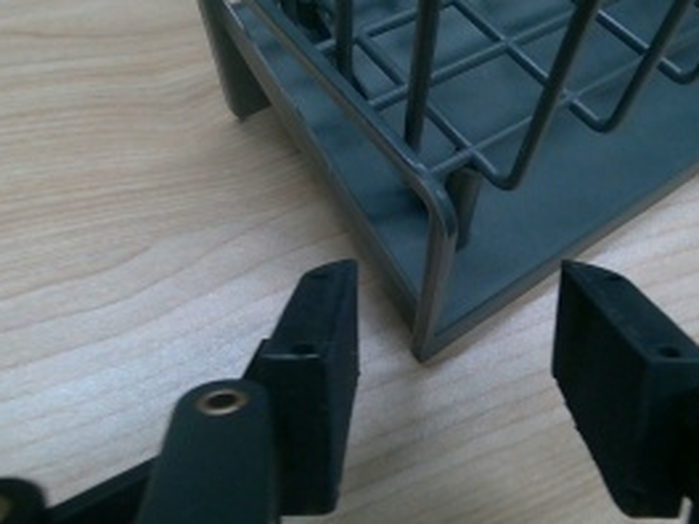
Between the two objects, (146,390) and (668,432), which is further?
(146,390)

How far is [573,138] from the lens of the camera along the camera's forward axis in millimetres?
145

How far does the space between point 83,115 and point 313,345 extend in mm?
134

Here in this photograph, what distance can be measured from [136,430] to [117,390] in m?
0.011

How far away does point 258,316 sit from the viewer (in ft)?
0.477

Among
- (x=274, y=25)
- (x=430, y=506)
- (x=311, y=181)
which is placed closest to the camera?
(x=274, y=25)

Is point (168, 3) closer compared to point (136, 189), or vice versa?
point (136, 189)

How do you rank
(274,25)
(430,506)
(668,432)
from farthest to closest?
(430,506) → (274,25) → (668,432)

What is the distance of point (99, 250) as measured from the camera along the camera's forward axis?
0.504 ft

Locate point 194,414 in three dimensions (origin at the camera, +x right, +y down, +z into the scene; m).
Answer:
(-0.018, 0.018, 0.068)

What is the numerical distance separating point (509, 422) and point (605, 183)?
0.065m

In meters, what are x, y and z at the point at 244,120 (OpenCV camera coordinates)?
(-0.031, -0.042, 0.176)

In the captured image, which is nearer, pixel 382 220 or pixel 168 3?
pixel 382 220

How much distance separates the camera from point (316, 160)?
141 millimetres

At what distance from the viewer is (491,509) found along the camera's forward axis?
0.403 feet

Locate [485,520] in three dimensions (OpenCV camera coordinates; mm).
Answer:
(30, 57, 122)

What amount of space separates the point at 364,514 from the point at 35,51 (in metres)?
0.169

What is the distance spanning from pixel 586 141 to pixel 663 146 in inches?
0.92

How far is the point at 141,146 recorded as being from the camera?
0.558 feet

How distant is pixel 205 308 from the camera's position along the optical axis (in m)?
0.146

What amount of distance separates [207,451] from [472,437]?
8.4cm

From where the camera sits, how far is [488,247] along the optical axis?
0.134m

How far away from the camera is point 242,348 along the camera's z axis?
141 mm
